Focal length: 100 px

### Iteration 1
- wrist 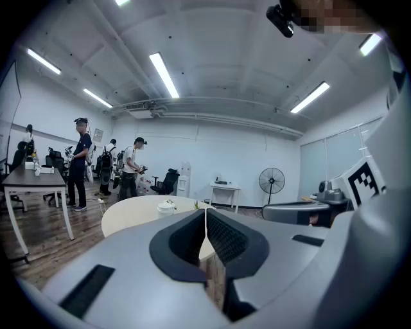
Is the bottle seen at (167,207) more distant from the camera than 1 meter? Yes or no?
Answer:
No

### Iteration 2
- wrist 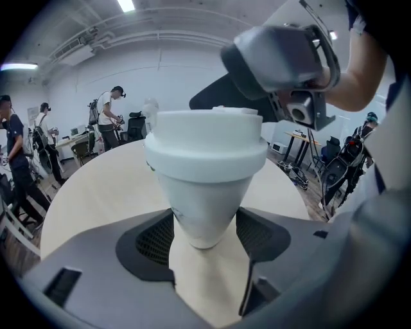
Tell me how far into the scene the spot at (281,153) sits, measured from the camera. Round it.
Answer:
About 2.6 meters
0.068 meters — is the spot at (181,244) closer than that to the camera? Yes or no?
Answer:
No
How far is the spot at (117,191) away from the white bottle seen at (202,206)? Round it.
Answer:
About 0.3 meters

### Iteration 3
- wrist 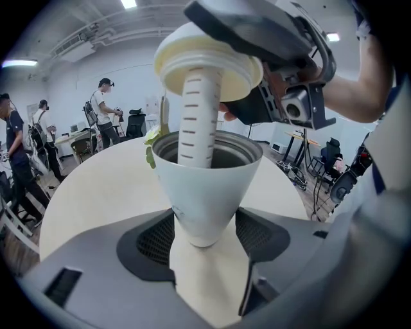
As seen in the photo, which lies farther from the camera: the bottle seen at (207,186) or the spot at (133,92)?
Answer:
The spot at (133,92)
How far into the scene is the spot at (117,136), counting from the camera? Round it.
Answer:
About 1.6 meters
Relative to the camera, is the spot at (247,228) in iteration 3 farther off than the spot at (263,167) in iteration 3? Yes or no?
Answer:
No
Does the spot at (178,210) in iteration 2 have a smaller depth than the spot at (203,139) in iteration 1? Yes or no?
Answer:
Yes
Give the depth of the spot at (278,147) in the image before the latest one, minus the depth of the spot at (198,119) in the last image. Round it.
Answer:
2.6 meters
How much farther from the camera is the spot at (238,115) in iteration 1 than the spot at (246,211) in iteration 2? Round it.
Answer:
2.9 meters
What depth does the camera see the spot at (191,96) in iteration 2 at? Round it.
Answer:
About 2.1 meters
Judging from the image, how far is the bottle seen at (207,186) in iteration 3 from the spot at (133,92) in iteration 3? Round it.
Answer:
About 2.8 meters
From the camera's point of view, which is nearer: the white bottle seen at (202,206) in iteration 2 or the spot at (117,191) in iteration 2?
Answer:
The white bottle seen at (202,206) in iteration 2
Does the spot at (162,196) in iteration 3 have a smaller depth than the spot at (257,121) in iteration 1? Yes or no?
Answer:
Yes
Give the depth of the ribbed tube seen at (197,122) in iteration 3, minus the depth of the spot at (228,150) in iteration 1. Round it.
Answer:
-3.0 meters
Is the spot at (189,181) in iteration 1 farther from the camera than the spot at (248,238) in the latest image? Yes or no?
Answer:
Yes
